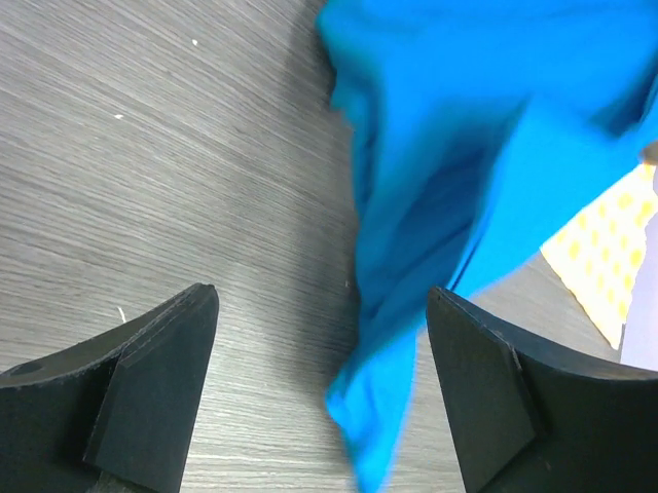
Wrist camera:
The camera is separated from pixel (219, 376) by 27 centimeters.
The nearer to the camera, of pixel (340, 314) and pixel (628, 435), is pixel (628, 435).
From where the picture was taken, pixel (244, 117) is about 28 centimeters away.
